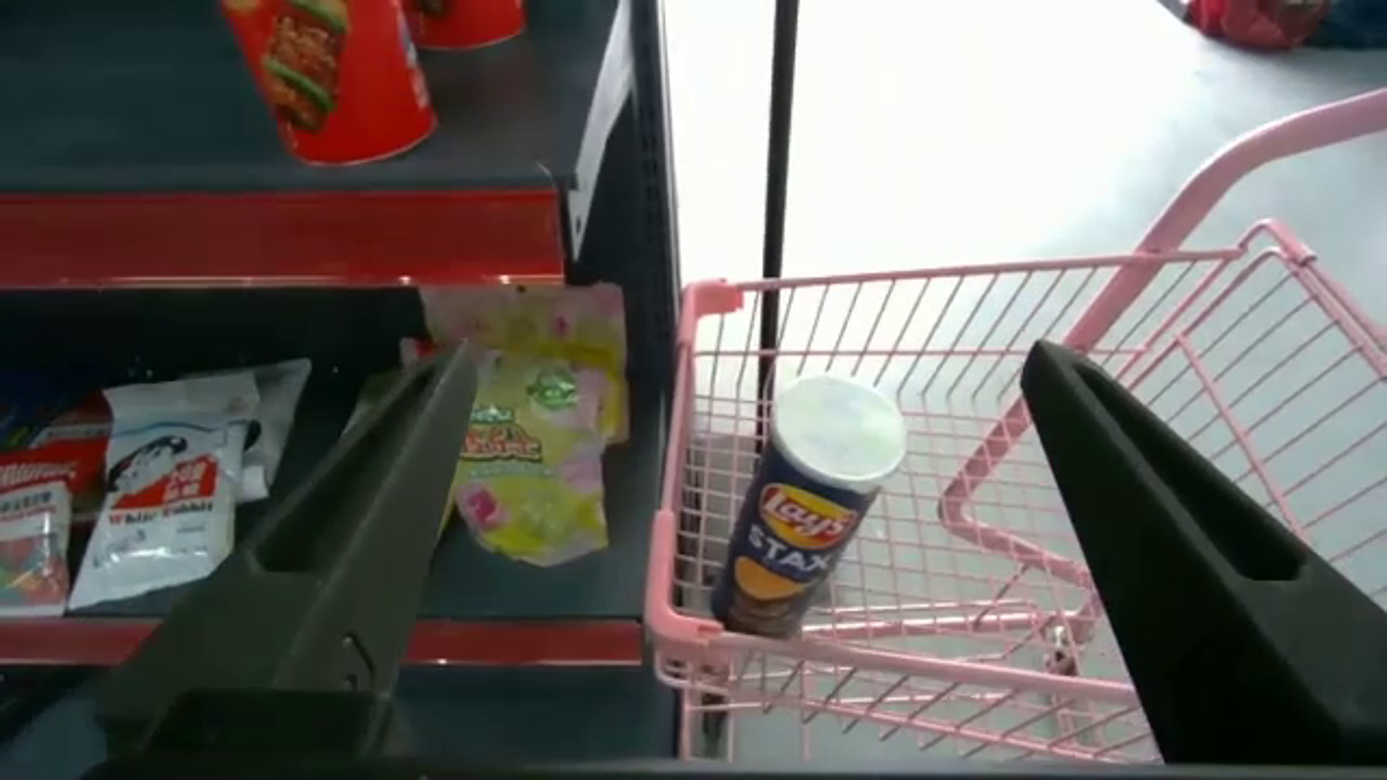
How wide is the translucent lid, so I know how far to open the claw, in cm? The translucent lid: about 6.6 cm.
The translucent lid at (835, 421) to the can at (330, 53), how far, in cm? Roughly 26.6 cm in a straight line.
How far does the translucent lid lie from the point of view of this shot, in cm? The translucent lid sits about 35.2 cm away.
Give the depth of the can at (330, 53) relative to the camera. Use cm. The depth is 27.0 cm.
